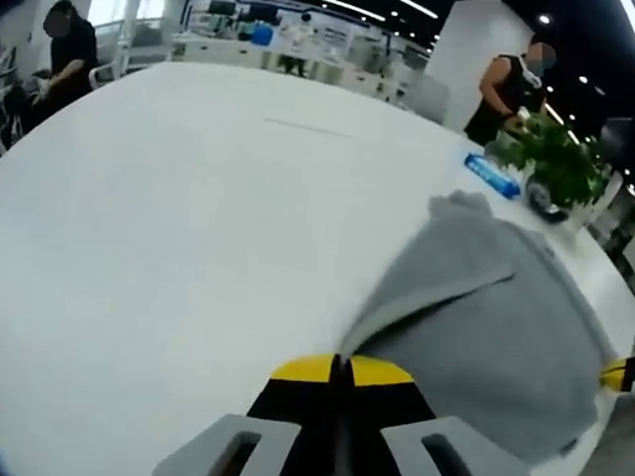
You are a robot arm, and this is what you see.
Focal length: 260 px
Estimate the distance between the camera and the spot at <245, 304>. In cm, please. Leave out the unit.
15

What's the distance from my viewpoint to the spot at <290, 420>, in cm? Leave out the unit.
7

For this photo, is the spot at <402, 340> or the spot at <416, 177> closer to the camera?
spot at <402, 340>

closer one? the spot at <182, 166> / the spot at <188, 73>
spot at <182, 166>

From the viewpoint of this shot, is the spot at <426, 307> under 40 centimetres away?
yep

